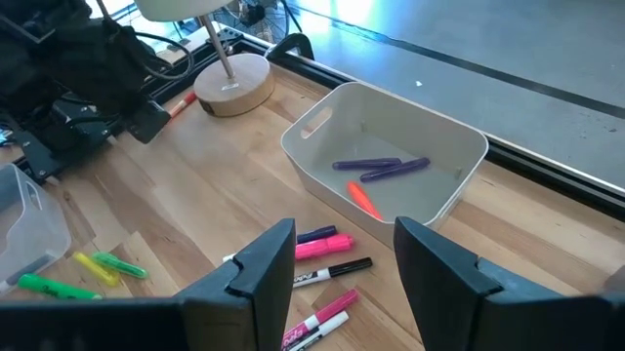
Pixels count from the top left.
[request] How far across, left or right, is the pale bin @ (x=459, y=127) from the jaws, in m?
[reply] Right by 0.137 m.
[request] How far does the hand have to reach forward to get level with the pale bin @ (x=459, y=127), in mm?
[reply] 234 mm.
